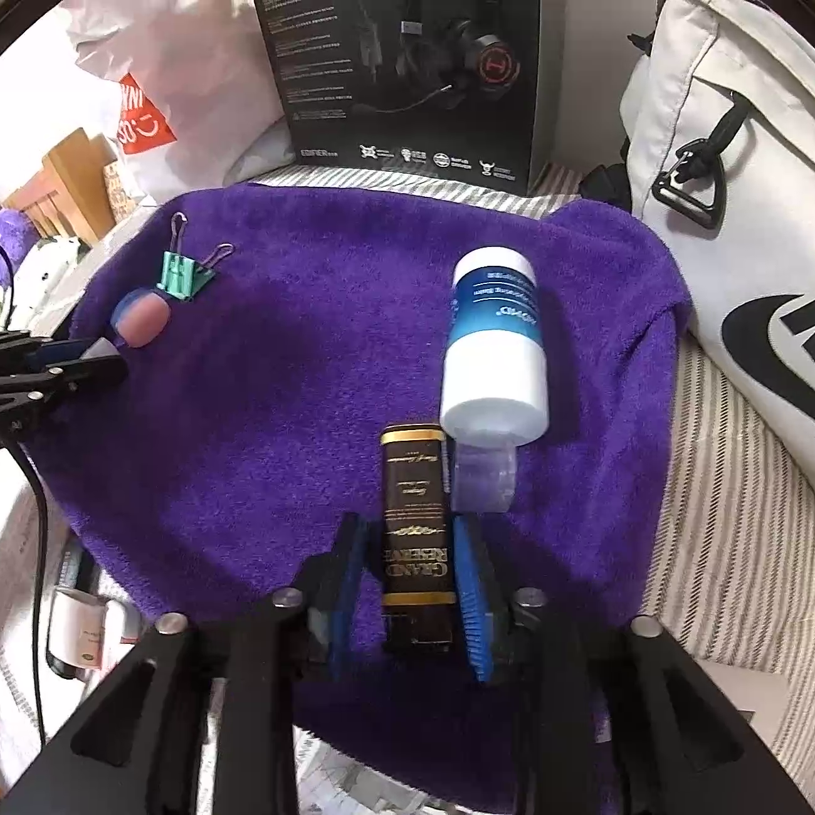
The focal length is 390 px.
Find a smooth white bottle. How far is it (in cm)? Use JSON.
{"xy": [494, 352], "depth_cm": 11.9}
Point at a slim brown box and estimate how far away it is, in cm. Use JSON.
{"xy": [417, 521], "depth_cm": 12.1}
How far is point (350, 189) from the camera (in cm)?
18.4
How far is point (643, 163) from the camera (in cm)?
12.9
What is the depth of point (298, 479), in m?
0.143
